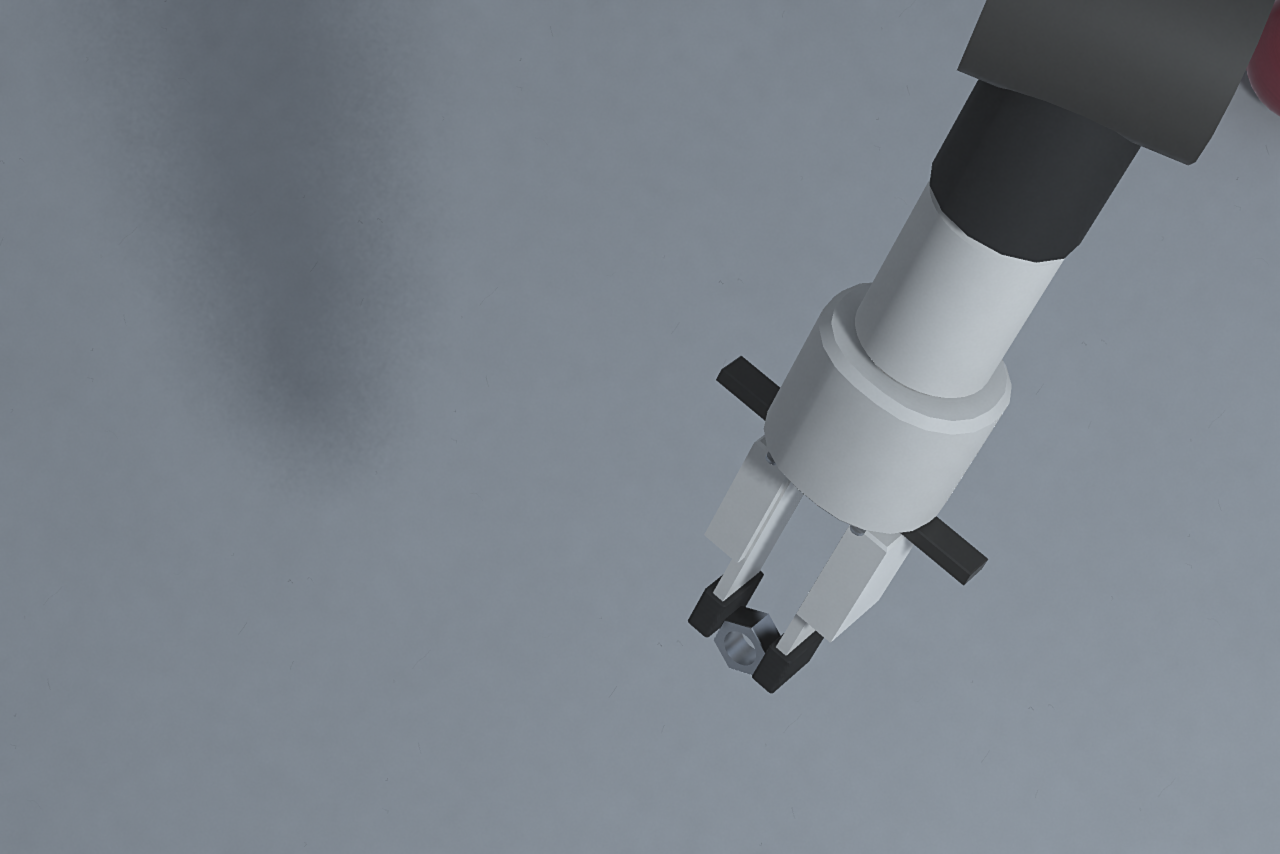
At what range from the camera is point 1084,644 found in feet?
3.836

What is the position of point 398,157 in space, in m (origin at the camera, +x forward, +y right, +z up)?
(1.206, -0.118, 0.131)

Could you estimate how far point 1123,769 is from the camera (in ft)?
3.806

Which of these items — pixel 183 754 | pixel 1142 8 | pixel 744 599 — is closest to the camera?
pixel 1142 8

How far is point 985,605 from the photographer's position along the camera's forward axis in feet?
3.846

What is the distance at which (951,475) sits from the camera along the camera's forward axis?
0.738 meters

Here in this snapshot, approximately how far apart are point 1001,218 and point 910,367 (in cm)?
6.1

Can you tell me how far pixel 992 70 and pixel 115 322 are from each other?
2.137 ft

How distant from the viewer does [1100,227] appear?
3.943 feet

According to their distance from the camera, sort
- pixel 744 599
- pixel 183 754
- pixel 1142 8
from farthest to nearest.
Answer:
1. pixel 183 754
2. pixel 744 599
3. pixel 1142 8

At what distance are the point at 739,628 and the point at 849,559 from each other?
70 millimetres

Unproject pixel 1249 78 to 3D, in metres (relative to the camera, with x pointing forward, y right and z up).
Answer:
(1.187, 0.292, 0.167)

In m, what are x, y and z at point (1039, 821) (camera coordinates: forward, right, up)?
(1.156, 0.187, -0.184)

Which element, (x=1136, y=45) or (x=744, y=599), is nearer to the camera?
(x=1136, y=45)

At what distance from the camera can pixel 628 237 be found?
1200 millimetres

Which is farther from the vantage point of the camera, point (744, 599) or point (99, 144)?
point (99, 144)

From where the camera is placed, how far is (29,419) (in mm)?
1185

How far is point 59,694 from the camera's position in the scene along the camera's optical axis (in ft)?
3.818

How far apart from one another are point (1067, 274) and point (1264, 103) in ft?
0.406

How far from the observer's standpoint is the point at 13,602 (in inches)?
46.09

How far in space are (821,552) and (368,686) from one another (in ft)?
0.732

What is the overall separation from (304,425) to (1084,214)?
587 millimetres
